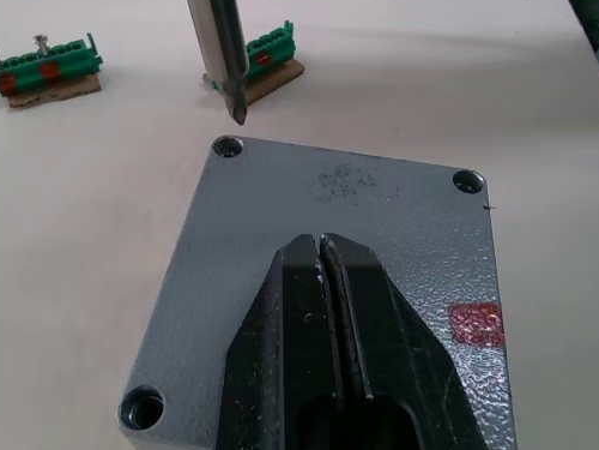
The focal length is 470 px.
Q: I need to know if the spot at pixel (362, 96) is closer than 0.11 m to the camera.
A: no
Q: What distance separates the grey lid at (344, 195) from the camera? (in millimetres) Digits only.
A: 117
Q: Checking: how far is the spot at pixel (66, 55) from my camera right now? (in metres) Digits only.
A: 0.206
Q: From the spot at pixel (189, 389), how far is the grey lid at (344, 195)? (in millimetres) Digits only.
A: 57
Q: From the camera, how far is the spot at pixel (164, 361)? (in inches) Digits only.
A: 3.5
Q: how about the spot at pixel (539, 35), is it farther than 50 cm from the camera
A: no
